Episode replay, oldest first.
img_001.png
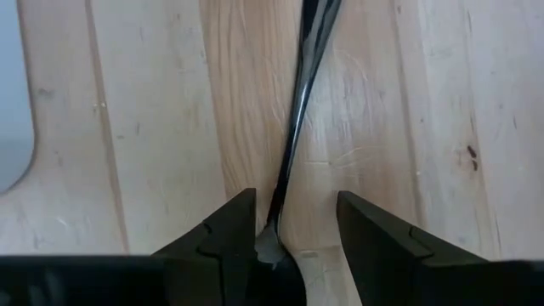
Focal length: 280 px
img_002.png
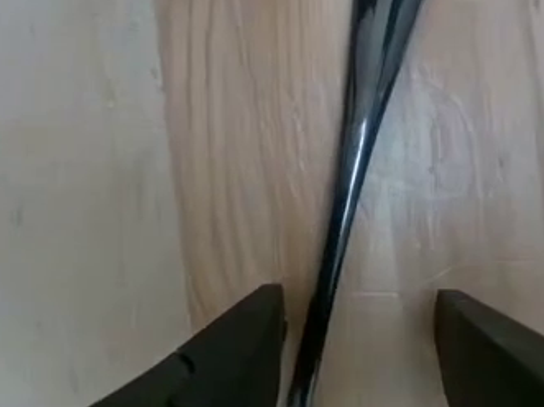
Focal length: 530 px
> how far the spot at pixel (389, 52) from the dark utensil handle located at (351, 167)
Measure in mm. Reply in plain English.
roughly 25mm
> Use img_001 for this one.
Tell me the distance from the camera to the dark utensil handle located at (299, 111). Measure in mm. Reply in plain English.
I'd say 112mm.
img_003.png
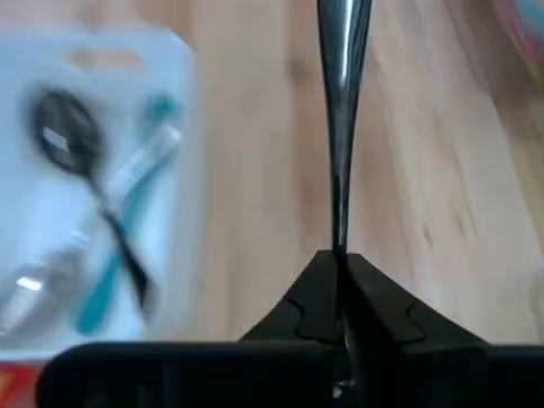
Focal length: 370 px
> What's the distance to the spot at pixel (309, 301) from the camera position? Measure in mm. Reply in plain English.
71mm from the camera.
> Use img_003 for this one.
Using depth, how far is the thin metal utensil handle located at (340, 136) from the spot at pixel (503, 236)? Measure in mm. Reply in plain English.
Close to 228mm.
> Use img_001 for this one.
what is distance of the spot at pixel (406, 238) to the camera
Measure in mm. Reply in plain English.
Roughly 66mm from the viewpoint.
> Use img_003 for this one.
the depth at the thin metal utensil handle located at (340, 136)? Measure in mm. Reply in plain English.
The depth is 92mm.
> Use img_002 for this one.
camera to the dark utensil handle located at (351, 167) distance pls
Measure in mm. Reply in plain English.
108mm from the camera.
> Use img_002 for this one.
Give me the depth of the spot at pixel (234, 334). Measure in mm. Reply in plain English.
That's 80mm.
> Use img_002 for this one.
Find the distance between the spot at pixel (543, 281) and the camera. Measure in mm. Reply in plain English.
Around 107mm.
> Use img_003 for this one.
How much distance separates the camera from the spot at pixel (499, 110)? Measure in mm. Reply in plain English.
Its depth is about 299mm.
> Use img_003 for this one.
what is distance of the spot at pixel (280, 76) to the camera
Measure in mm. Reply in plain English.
I'd say 330mm.
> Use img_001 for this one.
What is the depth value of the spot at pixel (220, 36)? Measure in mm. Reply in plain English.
Estimated at 113mm.
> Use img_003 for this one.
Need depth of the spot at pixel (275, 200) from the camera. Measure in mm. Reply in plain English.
282mm or so.
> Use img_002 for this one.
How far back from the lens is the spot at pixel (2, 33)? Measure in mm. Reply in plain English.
The camera is 113mm from the spot at pixel (2, 33).
